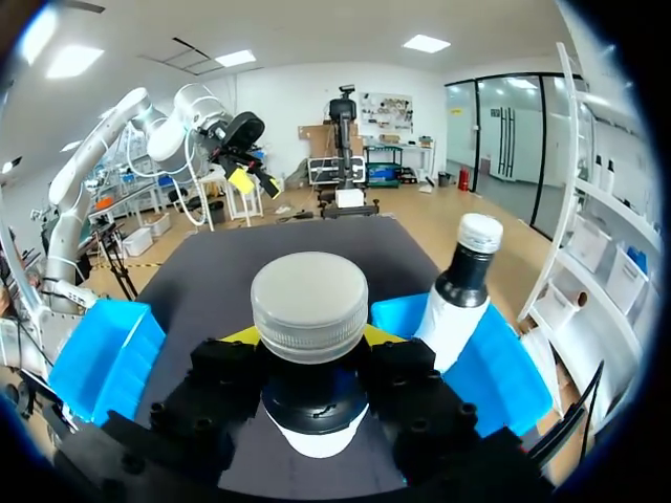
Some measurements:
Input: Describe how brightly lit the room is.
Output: brightly lit
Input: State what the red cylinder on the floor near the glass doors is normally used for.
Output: putting out fires
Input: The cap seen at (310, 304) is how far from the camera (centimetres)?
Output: about 7.4 centimeters
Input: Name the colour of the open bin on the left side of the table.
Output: blue
